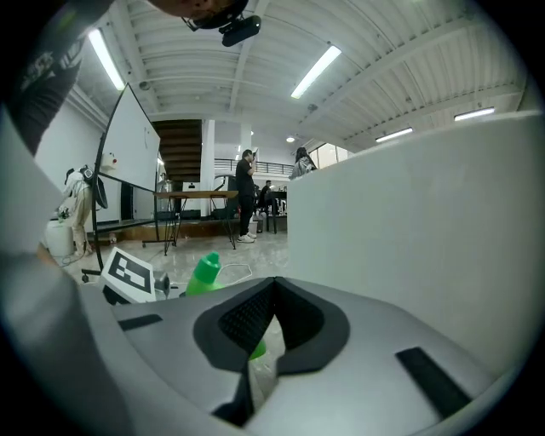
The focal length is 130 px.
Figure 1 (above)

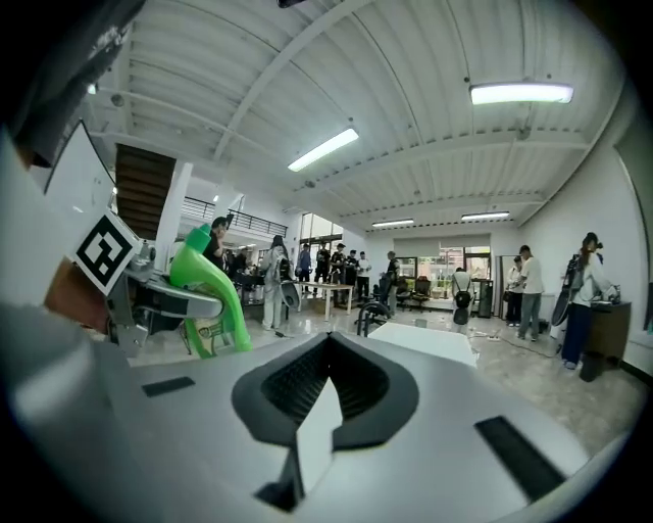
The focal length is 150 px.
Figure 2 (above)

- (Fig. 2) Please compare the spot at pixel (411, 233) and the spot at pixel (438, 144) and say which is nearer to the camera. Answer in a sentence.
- Of the spot at pixel (411, 233) and the spot at pixel (438, 144), the shallower in depth is the spot at pixel (438, 144).
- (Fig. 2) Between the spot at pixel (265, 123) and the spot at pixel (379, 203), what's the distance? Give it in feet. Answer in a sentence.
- Going straight from the spot at pixel (265, 123) to the spot at pixel (379, 203) covers 10.2 feet.
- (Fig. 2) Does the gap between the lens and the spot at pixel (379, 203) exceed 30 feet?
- no
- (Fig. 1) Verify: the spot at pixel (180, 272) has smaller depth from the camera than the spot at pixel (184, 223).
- yes
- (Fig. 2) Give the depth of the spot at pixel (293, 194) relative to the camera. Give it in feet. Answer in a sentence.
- The spot at pixel (293, 194) appears at a camera distance of 11.5 feet.
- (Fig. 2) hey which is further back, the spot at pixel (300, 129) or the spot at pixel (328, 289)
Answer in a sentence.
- As for the spot at pixel (300, 129) and the spot at pixel (328, 289), the farther away is the spot at pixel (328, 289).
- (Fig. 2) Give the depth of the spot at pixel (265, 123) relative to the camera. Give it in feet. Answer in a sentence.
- As far as I can tell, the spot at pixel (265, 123) is 5.3 feet from the camera.
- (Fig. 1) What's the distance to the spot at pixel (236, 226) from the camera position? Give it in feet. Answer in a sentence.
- The spot at pixel (236, 226) is at a depth of 8.5 feet.
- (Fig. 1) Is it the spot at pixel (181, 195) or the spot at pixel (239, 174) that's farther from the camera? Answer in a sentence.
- Of the two, the spot at pixel (181, 195) and the spot at pixel (239, 174), the farther is the spot at pixel (239, 174).
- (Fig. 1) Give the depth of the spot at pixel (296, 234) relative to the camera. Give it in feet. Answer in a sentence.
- Looking through the camera, the spot at pixel (296, 234) is about 0.9 feet away.
